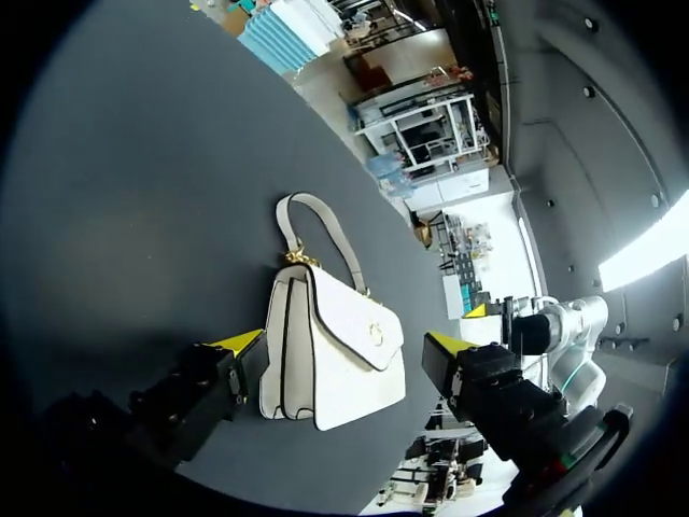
| the bag near (324, 357) depth value (cm) | 16 |
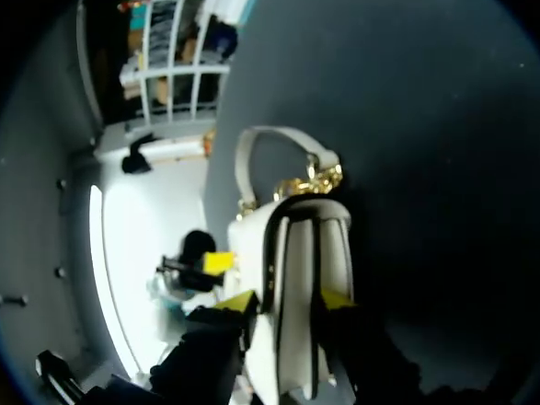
| the bag near (304, 265) depth value (cm) | 10 |
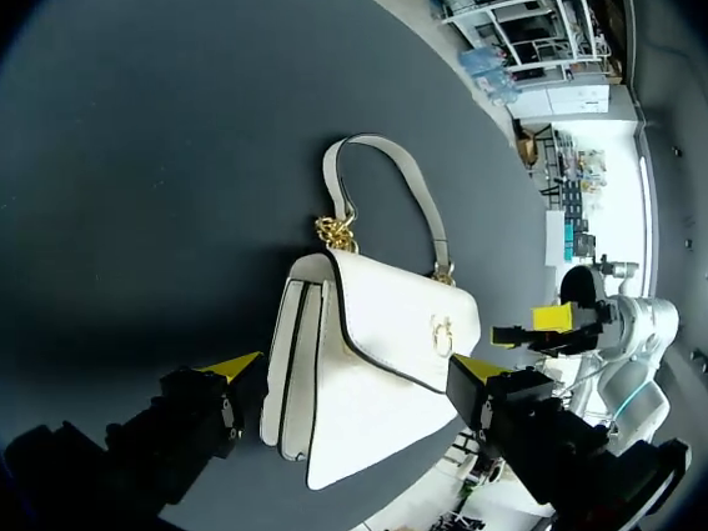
| the small gold clasp near (438, 335) depth value (cm) | 19 |
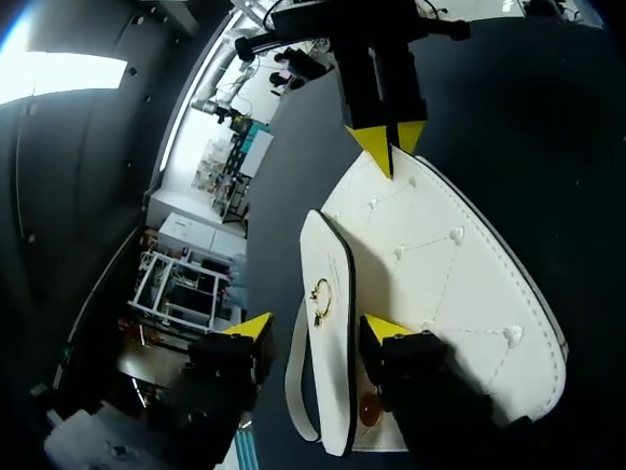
| the spot at pixel (143, 340) depth value (cm) | 261 |
